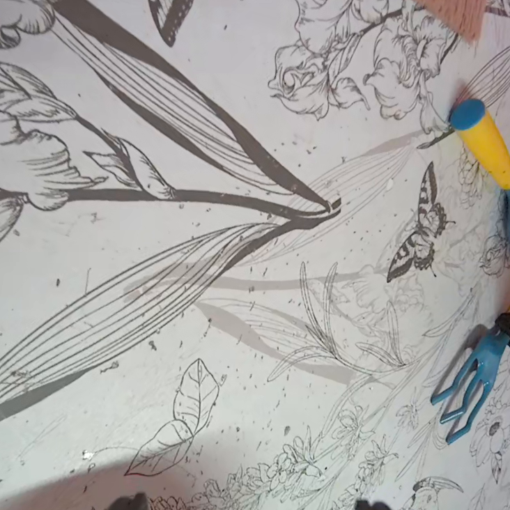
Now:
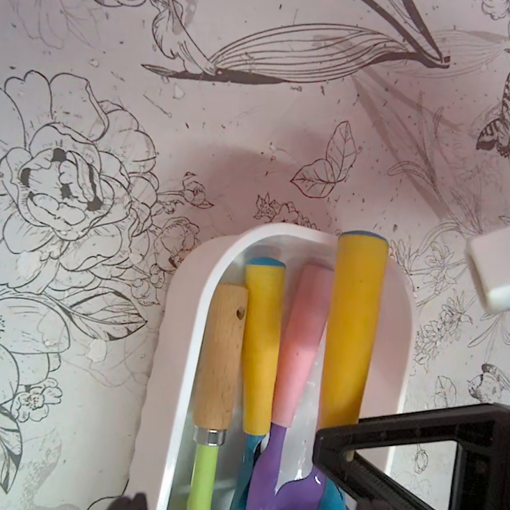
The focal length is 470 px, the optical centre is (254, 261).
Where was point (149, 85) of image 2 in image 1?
out of view
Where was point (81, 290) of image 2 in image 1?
out of view
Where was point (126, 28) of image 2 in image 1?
out of view
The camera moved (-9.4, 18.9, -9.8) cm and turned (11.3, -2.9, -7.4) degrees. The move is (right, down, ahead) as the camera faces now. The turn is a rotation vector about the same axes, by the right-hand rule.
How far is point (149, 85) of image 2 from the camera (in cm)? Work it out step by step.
In image 1: out of view, so can't triangulate
Depth by eye ≈ 25.9 cm
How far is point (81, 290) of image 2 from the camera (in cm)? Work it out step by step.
In image 1: out of view, so can't triangulate
Depth by eye ≈ 25.1 cm
